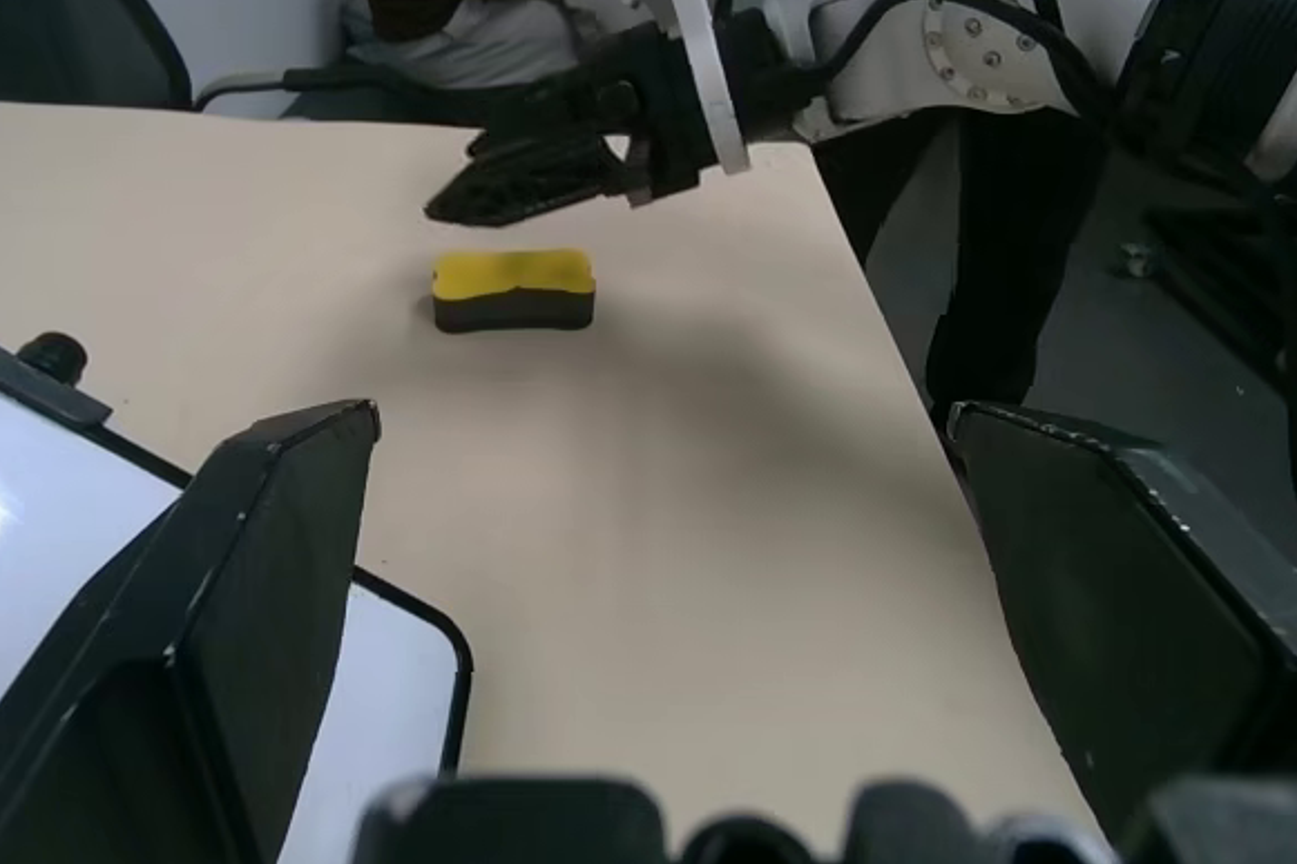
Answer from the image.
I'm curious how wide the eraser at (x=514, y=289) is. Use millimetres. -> 37 mm wide.
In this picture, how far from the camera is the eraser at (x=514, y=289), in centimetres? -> The eraser at (x=514, y=289) sits about 41.1 cm away.
